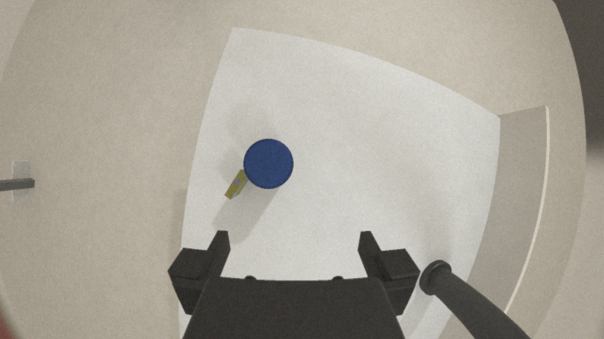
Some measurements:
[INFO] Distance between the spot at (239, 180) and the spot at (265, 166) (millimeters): 74 millimeters
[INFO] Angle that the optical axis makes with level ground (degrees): 86 deg
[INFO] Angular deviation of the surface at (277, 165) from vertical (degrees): 90 deg
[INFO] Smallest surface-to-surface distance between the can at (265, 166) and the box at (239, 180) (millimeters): 8 millimeters
